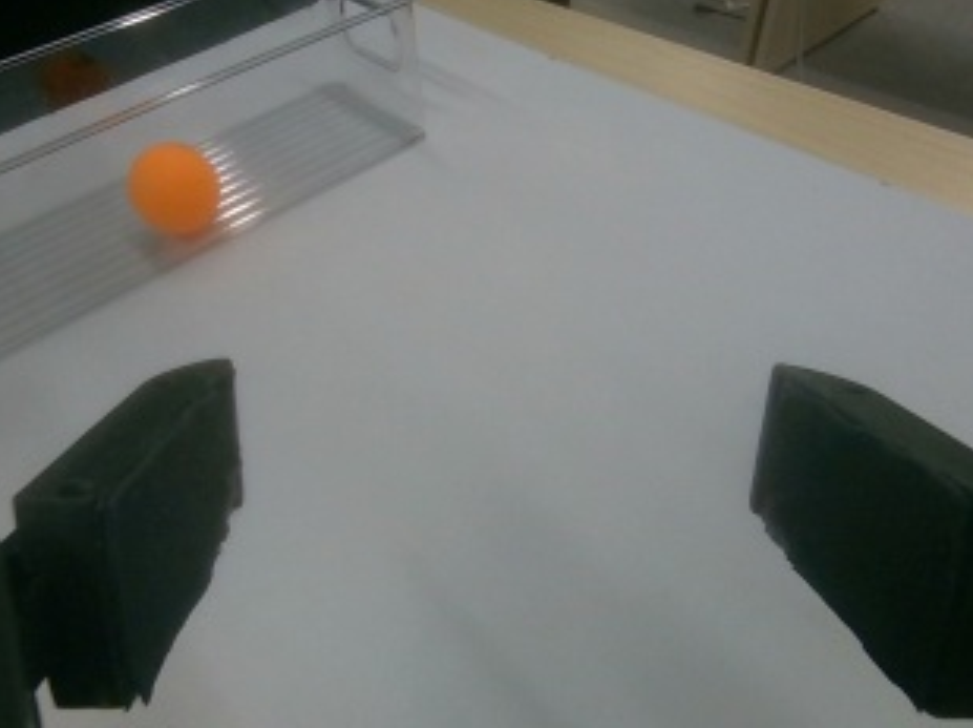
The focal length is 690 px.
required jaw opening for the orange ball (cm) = 3.6
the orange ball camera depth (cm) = 29.6
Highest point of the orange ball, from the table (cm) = 5.1
